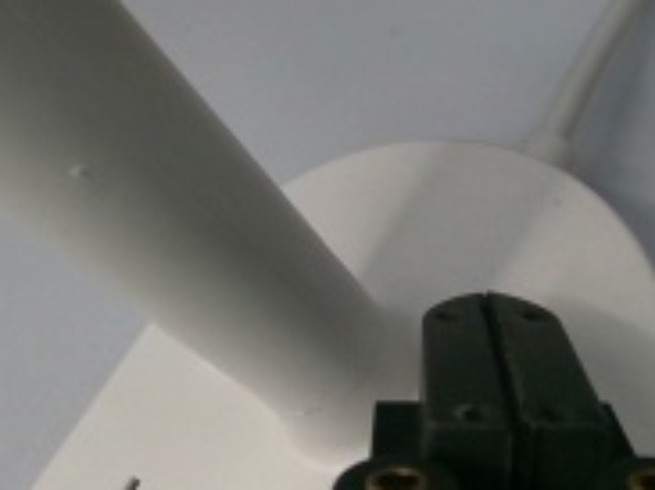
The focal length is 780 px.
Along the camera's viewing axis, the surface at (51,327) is 21.3 cm out.
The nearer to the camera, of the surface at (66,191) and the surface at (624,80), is the surface at (66,191).
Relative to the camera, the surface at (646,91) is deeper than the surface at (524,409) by 9.2 cm.
